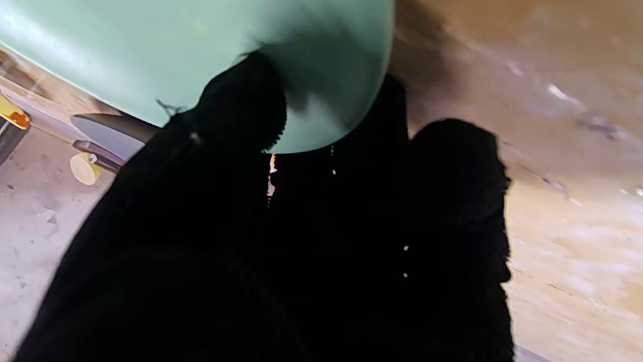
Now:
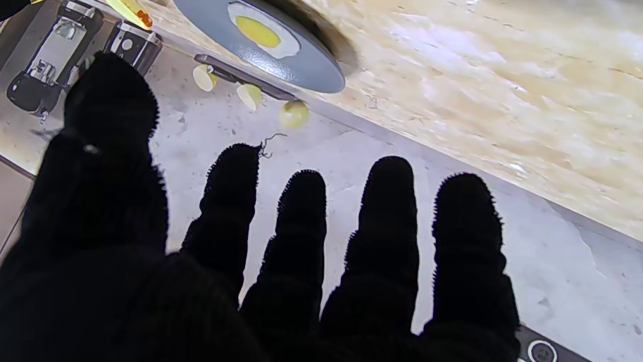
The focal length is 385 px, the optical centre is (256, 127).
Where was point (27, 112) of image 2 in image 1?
out of view
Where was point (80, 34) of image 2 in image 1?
out of view
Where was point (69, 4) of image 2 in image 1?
out of view
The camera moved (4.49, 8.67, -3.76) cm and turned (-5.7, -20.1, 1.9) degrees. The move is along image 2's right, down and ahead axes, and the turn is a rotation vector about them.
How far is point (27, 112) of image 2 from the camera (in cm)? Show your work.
Same point in image 1: out of view, so can't triangulate
Depth ≈ 66.5 cm
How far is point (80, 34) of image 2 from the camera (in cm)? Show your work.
Same point in image 1: out of view, so can't triangulate
Depth ≈ 69.9 cm
